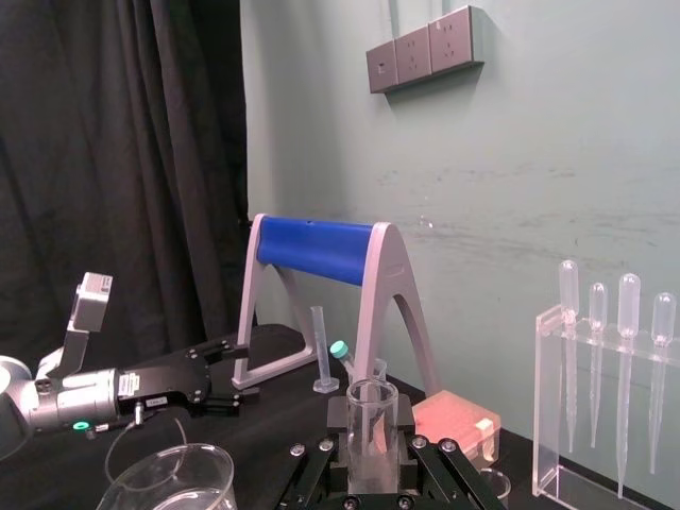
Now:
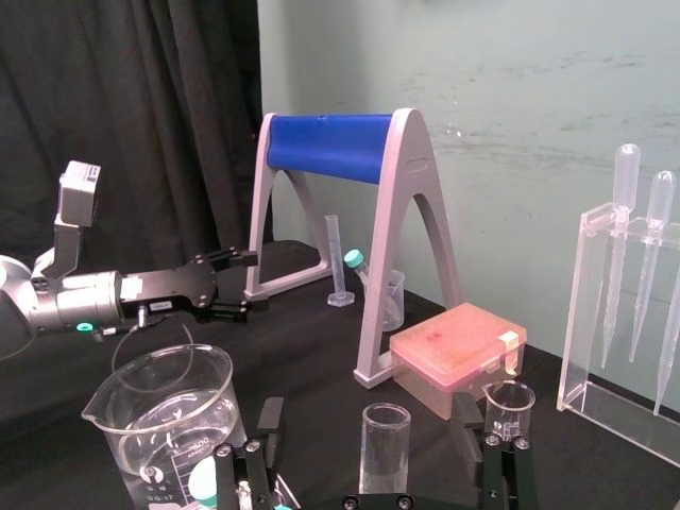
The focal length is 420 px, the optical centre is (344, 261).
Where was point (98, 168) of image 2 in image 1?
[110, 278]
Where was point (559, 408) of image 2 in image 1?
[534, 493]
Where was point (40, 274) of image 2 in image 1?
[45, 376]
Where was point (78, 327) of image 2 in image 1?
[74, 426]
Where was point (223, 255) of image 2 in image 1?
[216, 349]
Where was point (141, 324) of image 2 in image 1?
[138, 421]
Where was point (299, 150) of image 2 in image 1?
[287, 249]
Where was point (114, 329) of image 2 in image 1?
[107, 426]
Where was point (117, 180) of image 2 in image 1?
[105, 265]
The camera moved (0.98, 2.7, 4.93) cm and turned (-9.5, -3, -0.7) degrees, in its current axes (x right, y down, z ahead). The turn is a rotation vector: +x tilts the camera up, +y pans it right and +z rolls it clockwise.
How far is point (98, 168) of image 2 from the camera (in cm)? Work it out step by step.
Same point in image 1: (110, 278)
Lens distortion: small
Without the rotation = (110, 278) rotated by (9.5, 3, 0.7) degrees = (137, 206)
Disparity in x = 137 - 98 = 39 px
Pixels from centre = 137 - 344 = -207 px
Depth = (focal length * move right - pixels from centre * move ahead) / disparity = (420 * 0.98 - (-207) * 4.93) / 39 = (411.6 - (-1020.51)) / 39 = 1432.11 / 39 = 36.7 cm
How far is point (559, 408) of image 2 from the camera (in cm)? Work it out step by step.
Same point in image 1: (534, 493)
Lens distortion: small
Without the rotation = (534, 493) rotated by (9.5, 3, 0.7) degrees = (544, 416)
Disparity in x = 544 - 559 = -15 px
Pixels from centre = 544 - 344 = 200 px
Depth = (focal length * move right - pixels from centre * move ahead) / disparity = (420 * 0.98 - 200 * 4.93) / (-15) = (411.6 - 986) / (-15) = -574.4 / (-15) = 38.3 cm
